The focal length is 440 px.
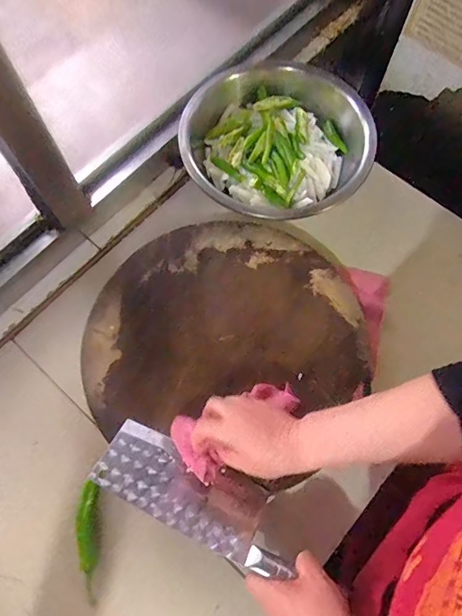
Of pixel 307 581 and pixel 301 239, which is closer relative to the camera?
pixel 307 581

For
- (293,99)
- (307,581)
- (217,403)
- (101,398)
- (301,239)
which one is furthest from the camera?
(293,99)

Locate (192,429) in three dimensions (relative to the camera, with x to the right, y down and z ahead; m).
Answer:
(-0.043, 0.137, 0.496)

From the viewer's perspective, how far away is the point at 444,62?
1.983ft

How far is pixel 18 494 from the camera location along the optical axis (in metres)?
0.547

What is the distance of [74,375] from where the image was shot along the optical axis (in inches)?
24.42

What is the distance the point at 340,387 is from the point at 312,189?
30.6cm

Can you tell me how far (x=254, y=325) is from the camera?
1.985 ft

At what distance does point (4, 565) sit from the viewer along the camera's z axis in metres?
0.511

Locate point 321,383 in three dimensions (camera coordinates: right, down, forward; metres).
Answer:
(0.118, 0.099, 0.576)

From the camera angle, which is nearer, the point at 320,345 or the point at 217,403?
the point at 217,403

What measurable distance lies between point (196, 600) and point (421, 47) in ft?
2.525

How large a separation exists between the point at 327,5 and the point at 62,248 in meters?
0.633

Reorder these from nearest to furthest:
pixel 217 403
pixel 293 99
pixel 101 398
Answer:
pixel 217 403 < pixel 101 398 < pixel 293 99

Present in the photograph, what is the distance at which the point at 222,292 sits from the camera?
621mm

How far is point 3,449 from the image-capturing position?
566mm

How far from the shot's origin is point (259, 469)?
1.499 feet

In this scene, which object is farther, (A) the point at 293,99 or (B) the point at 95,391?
(A) the point at 293,99

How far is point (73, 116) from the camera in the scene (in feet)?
7.380

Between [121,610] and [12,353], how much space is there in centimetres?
35.3

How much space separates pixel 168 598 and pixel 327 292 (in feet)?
1.381

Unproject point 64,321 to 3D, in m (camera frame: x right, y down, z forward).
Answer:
(-0.246, 0.021, 0.651)

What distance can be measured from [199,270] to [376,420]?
324 mm
